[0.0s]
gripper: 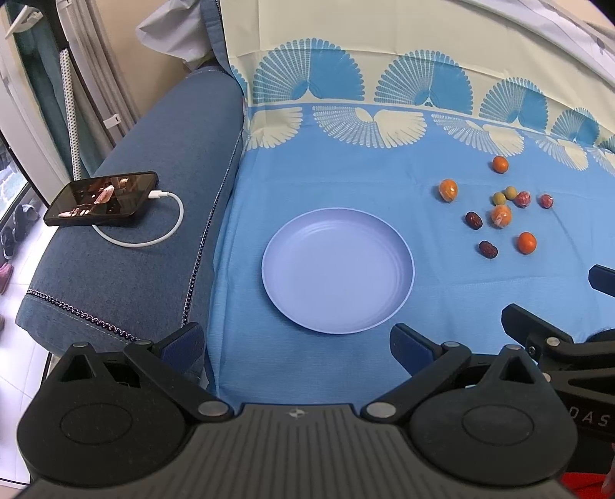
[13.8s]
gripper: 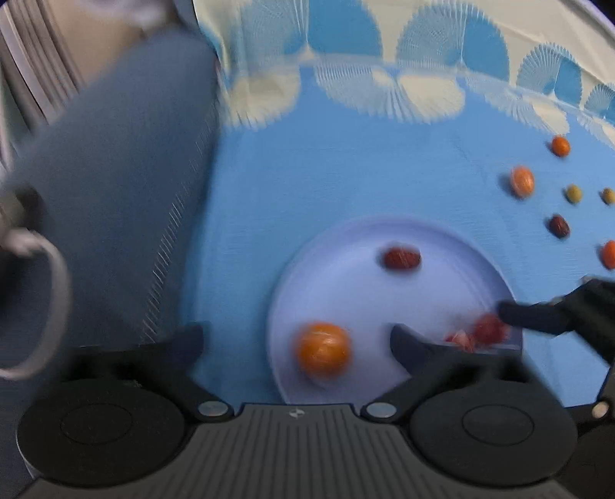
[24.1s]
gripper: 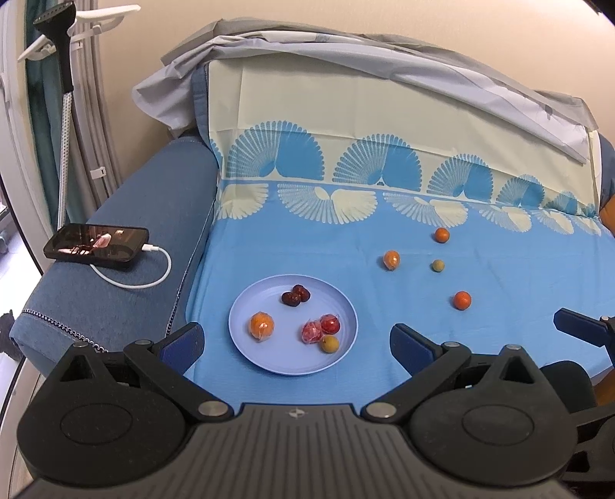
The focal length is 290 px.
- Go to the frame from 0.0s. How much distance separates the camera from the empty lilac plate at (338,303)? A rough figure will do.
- About 361 millimeters
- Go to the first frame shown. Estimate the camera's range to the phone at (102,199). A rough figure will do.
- About 273 millimeters
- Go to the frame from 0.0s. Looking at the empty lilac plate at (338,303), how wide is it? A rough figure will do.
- About 204 millimeters
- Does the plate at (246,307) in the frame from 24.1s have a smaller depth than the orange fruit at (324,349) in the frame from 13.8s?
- No
